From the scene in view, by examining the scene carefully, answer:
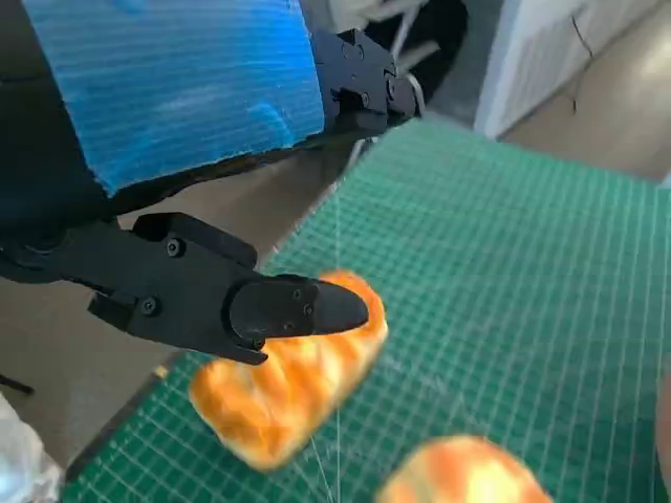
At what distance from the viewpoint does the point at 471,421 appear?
0.741 ft

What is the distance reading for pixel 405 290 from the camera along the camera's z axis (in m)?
0.285

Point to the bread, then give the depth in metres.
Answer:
[283,386], 0.203 metres

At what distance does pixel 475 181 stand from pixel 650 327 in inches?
6.72

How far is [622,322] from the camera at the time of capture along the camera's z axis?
0.878ft

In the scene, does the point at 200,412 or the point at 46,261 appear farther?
the point at 200,412

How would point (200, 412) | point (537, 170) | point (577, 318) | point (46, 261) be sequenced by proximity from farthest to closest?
point (537, 170) → point (577, 318) → point (200, 412) → point (46, 261)

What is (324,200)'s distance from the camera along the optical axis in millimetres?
348

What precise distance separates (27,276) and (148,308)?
2.0cm

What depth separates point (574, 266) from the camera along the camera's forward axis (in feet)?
0.983

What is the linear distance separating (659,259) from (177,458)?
1.157 feet

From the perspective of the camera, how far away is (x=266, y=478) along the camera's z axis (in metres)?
0.206

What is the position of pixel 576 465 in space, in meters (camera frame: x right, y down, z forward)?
(0.125, 0.109, 0.210)

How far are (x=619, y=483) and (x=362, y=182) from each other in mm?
267

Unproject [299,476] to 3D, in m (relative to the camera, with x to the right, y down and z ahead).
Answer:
(-0.018, 0.113, 0.207)

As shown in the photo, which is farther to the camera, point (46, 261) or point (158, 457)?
point (158, 457)

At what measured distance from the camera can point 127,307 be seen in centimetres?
7.8

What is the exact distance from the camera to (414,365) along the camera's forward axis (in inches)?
9.78
